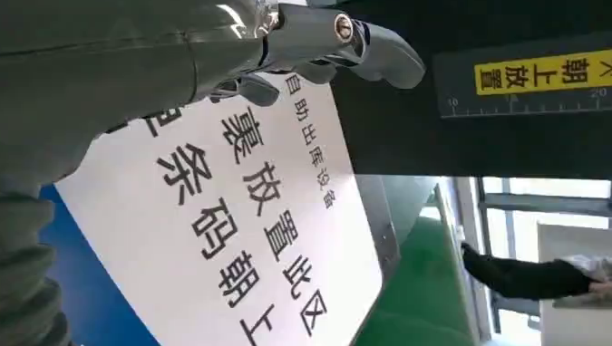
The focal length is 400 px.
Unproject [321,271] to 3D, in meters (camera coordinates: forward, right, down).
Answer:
(0.313, 0.012, 0.079)

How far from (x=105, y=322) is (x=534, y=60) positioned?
0.882 feet

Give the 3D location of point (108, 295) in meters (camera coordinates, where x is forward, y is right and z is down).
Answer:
(0.184, -0.092, 0.057)

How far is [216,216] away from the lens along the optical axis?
9.08 inches

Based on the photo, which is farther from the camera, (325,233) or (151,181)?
(325,233)

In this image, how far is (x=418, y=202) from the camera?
0.545m

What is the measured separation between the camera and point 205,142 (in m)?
0.224

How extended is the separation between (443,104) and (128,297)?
0.226 metres

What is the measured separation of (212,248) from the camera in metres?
0.230

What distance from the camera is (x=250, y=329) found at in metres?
0.254

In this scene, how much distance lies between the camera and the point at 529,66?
0.753 ft

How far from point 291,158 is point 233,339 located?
0.408ft

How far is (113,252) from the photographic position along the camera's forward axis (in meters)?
0.186

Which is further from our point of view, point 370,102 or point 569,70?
point 370,102

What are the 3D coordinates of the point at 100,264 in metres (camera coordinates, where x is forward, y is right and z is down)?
(0.181, -0.094, 0.042)

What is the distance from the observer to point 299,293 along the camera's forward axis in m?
0.293

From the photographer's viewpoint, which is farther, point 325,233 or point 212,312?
point 325,233

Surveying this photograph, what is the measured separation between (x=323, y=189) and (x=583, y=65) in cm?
18.8

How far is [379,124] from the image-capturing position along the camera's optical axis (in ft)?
1.015

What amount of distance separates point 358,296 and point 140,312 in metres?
0.214

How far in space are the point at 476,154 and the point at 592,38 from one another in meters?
0.097
